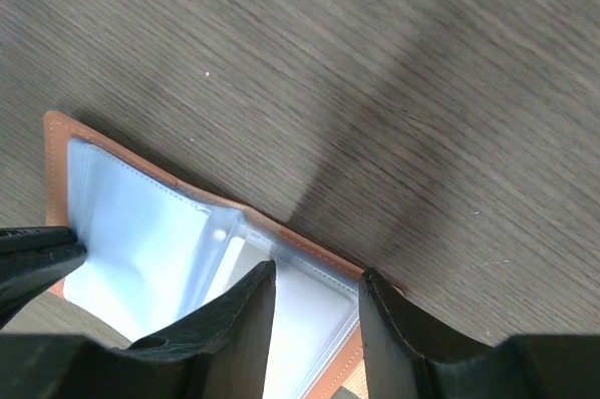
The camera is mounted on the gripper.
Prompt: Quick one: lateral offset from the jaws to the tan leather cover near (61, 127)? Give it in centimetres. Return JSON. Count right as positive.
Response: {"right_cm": -10.1}

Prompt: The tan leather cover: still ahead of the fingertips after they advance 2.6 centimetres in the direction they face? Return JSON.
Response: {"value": true}

